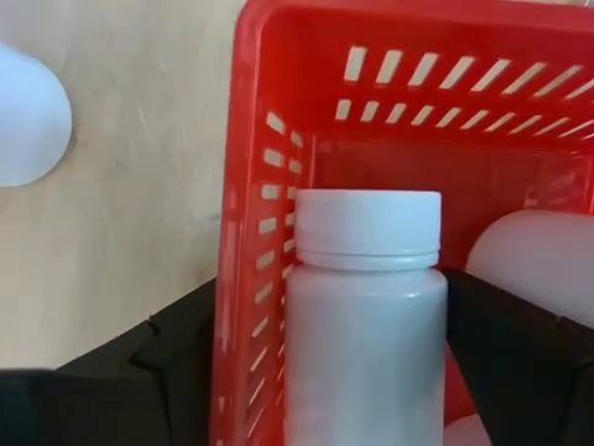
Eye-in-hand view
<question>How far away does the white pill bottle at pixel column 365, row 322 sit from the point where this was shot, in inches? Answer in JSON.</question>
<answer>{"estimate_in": 3.3}</answer>
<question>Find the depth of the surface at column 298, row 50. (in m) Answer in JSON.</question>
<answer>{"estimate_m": 0.076}</answer>
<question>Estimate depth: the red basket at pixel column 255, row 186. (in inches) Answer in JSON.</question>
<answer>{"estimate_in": 2.8}</answer>
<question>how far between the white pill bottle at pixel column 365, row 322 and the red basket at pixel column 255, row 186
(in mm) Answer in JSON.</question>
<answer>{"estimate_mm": 37}</answer>
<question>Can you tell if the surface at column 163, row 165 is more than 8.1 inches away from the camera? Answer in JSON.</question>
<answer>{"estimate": false}</answer>
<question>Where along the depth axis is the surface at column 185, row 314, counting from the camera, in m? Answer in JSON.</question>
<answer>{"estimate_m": 0.077}</answer>
